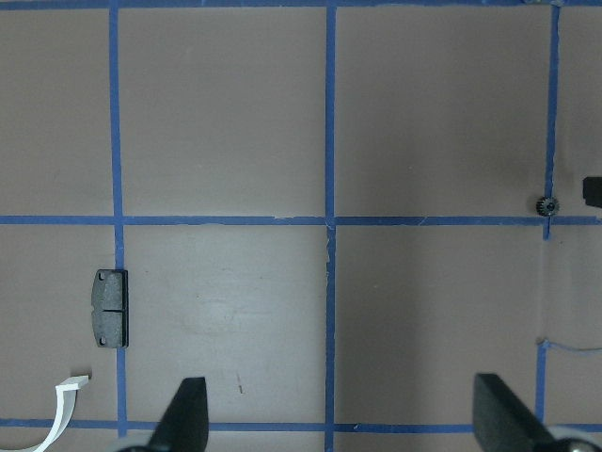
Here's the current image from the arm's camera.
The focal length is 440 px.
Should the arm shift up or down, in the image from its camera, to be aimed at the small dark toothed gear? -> up
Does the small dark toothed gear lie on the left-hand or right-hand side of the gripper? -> right
